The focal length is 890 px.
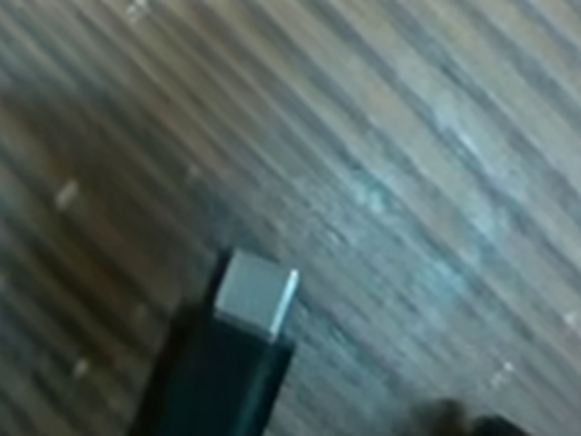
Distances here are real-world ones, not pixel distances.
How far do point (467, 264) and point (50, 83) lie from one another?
0.052 meters

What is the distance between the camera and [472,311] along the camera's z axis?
0.351 feet

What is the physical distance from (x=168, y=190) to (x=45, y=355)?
0.077 ft

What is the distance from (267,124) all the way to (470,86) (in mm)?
24

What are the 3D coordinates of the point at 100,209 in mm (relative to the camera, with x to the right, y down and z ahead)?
(-22, -1, 101)

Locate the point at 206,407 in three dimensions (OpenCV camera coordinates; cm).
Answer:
(-0.9, 2.0, 9.8)

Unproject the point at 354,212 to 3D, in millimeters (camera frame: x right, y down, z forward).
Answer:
(7, -1, 105)

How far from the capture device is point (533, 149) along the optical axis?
0.108m

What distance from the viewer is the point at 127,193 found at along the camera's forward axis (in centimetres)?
10.1

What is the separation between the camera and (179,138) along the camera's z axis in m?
0.102

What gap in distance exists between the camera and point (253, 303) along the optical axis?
10.1cm

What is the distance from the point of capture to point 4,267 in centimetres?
9.9

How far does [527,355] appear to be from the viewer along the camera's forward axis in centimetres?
10.8

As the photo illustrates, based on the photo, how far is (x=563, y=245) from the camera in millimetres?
108

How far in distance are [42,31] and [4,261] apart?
2.7 centimetres

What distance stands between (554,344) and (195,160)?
4.6cm

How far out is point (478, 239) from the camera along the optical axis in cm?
10.7
